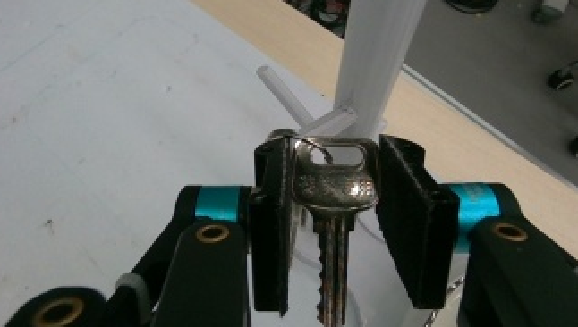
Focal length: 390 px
Prompt: Point to a key, then give the depth in meters. Not visible? Then just say "absent".
Response: [331, 197], 0.091 metres

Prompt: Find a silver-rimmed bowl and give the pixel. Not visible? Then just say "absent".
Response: absent

